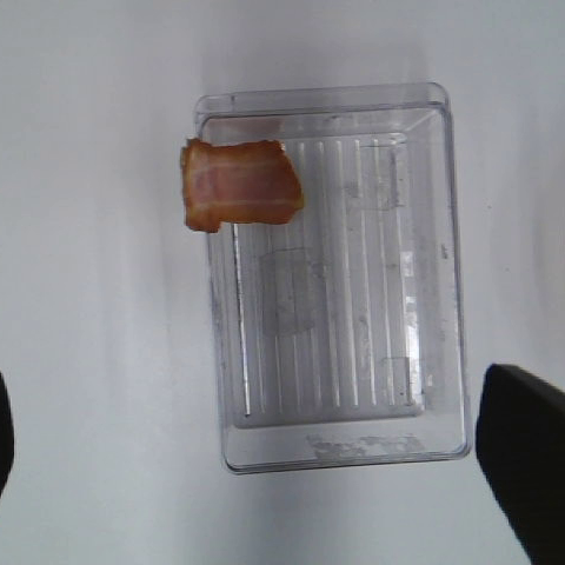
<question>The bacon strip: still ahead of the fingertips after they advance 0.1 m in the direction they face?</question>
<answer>Yes.</answer>
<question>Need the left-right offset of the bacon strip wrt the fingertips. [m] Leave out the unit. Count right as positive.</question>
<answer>0.004</answer>
